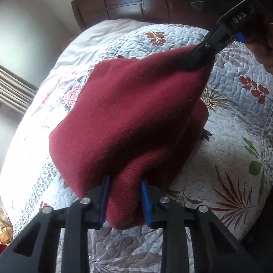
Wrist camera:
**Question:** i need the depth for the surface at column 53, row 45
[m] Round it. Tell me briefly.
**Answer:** Maybe 1.11 m.

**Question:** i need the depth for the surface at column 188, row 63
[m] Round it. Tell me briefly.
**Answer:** Maybe 0.11 m.

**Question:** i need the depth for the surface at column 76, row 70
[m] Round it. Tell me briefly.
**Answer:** Maybe 0.67 m.

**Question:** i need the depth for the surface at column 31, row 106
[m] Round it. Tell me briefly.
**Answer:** Maybe 0.77 m.

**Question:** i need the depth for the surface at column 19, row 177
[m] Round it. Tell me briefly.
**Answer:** Maybe 0.60 m.

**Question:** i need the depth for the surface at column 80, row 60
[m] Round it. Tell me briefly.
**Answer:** Maybe 0.68 m.

